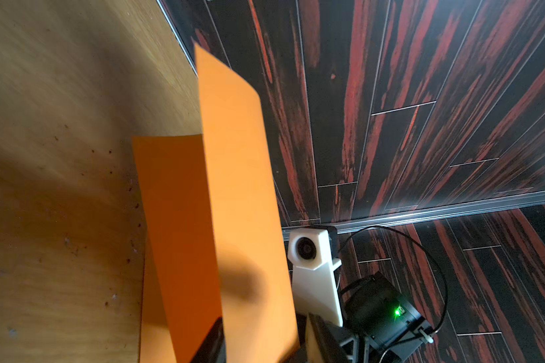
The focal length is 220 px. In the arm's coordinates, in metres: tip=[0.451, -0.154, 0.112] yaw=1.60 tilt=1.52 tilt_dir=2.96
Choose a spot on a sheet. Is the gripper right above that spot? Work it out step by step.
Sheet: at (235, 171)
Spot straight below the gripper: (72, 350)
Error right in the image ~ -0.048 m (measured in the arm's xy plane; from this camera angle, the point appears right of the landing spot)
Error up in the image ~ 0.042 m
Image right, in the arm's axes = (cos(yaw), sin(yaw)) = (cos(1.60), sin(1.60)) = (-0.029, 1.000)
Image up, in the arm's axes = (-sin(yaw), cos(yaw)) = (-1.000, -0.029)
Move = error right * image right + error up * image up = -0.048 * (-0.029, 1.000) + 0.042 * (-1.000, -0.029) = (-0.041, -0.049) m
Goal = tip + move = (0.451, -0.154) + (-0.041, -0.049) = (0.410, -0.203) m
Distance to move = sqrt((-0.041)**2 + (-0.049)**2) = 0.064 m
Lined up (within 0.02 m)? 0.064 >= 0.02, so no
